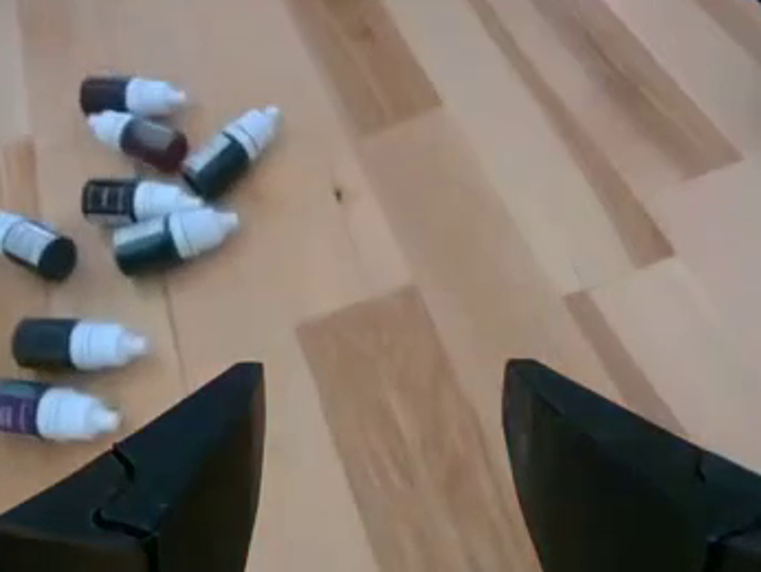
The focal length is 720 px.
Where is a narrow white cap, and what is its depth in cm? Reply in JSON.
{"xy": [126, 342], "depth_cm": 25.0}
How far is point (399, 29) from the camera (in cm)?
32.9
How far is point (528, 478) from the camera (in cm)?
9.5
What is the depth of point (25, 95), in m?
0.350
